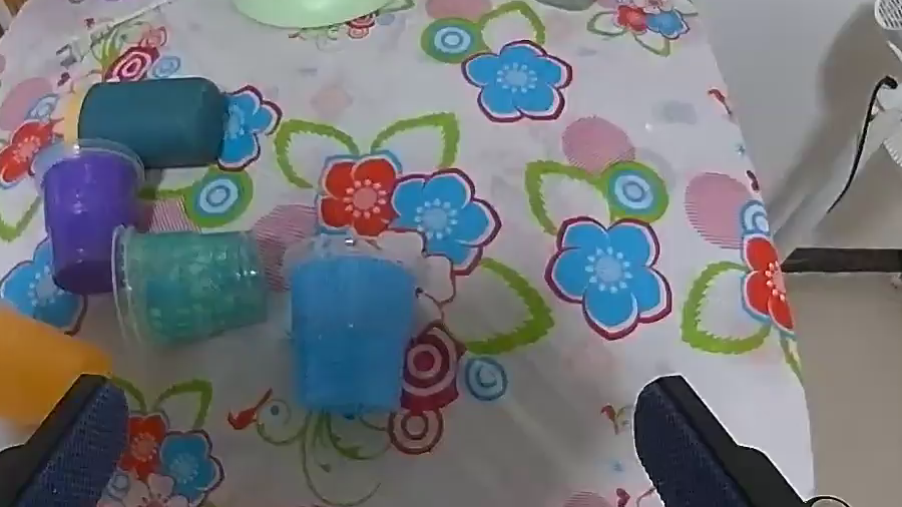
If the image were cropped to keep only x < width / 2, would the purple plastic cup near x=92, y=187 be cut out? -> No
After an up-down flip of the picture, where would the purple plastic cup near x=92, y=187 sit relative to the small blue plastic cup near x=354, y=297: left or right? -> Left
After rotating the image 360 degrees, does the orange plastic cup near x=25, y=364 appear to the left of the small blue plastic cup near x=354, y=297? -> Yes
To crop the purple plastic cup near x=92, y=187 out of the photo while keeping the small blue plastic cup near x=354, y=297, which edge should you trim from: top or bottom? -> Top
